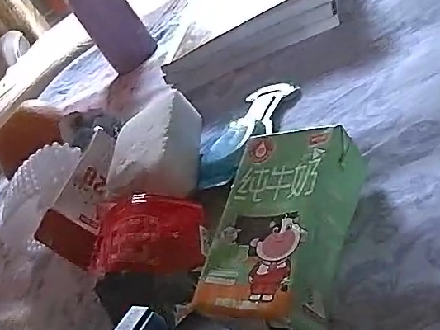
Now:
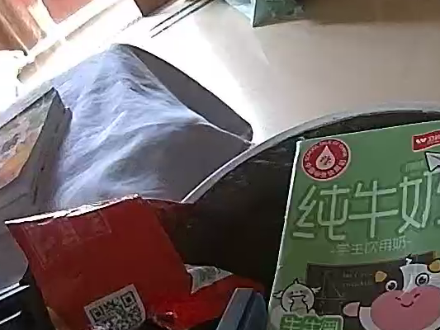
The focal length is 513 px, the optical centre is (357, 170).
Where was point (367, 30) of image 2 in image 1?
out of view
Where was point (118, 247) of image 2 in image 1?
moved
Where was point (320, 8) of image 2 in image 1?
out of view
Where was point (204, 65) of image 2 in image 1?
out of view
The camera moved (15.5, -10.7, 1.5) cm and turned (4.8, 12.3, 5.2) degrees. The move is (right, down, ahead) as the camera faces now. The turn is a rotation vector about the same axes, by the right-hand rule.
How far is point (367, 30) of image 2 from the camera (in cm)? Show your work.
In image 1: out of view, so can't triangulate
Depth by eye ≈ 142.6 cm
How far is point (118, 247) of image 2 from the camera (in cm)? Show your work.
In image 1: it moved, so can't triangulate
Depth by eye ≈ 16.7 cm
